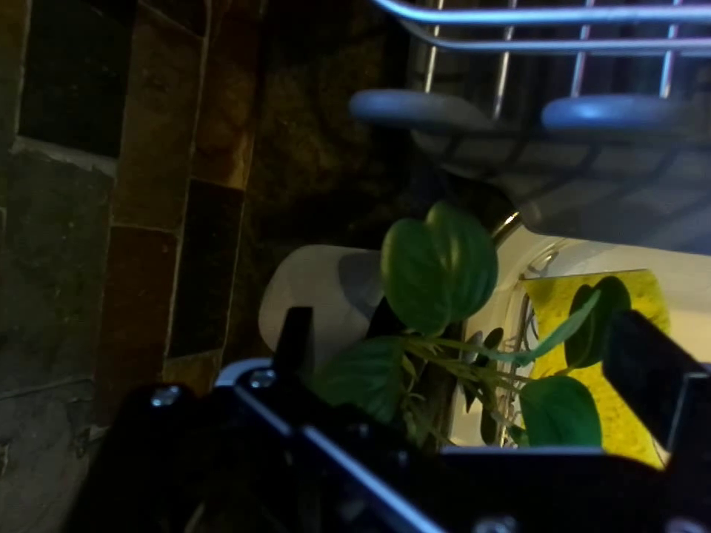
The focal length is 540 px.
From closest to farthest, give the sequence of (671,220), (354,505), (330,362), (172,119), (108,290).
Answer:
1. (354,505)
2. (330,362)
3. (671,220)
4. (108,290)
5. (172,119)

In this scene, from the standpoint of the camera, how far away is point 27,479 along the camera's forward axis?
225mm

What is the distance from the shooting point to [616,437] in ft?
1.00

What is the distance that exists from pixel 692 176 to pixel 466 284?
10.8 cm

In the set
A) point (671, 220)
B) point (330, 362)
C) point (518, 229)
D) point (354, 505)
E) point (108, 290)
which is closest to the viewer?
point (354, 505)

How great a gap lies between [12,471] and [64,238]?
9.6cm

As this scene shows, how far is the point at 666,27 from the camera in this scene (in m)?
0.21

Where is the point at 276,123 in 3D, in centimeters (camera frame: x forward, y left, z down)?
(32.7, 4.7, -8.6)

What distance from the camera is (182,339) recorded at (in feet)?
1.00

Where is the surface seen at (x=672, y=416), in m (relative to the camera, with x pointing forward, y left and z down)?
(0.127, -0.074, 0.035)

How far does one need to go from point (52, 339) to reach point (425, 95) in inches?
7.13

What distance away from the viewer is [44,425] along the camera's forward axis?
0.23 meters

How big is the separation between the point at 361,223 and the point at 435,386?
0.10m

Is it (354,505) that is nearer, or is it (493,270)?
(354,505)

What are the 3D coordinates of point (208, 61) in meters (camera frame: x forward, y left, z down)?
(0.289, 0.078, -0.109)

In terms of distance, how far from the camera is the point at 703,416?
9.6 cm

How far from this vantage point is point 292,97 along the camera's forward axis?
0.32 m

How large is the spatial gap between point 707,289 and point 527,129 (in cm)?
27.3

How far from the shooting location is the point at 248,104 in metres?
0.33

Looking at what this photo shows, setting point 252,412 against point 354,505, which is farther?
point 252,412

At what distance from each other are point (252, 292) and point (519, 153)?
0.18 metres

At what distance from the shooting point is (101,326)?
0.821 feet
